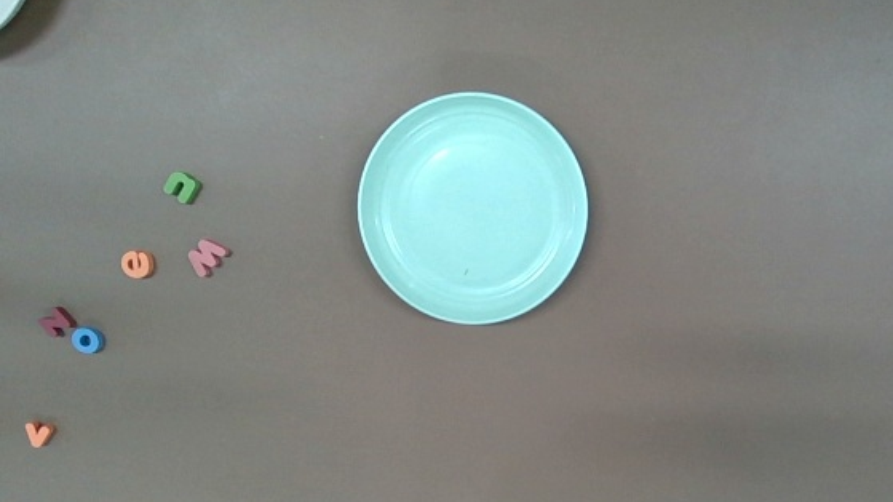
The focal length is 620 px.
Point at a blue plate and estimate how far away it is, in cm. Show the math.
Position in the image: (473, 208)
Edge pixels: (472, 93), (472, 323)
Size in pixels = 323 − 93 = 230 px
Physical size ≈ 19.9 cm
Depth = focal length × physical size ÷ size in pixels = 620 × 19.9 ÷ 230 = 53.6 cm
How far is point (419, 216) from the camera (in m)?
0.556
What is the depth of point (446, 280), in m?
0.567
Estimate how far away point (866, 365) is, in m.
0.586
